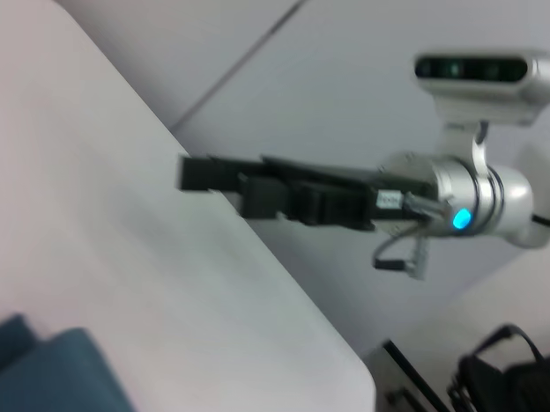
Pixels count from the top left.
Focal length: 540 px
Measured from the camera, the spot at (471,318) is 244.7 centimetres away.
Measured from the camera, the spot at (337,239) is 68.4 centimetres away.
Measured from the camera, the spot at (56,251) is 38.1 centimetres away.
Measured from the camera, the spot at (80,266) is 39.0 centimetres away.
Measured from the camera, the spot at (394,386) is 249.0 centimetres away.
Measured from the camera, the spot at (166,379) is 38.5 centimetres away.
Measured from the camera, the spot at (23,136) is 43.5 centimetres away.
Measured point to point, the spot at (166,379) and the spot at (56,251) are 12.0 centimetres apart.
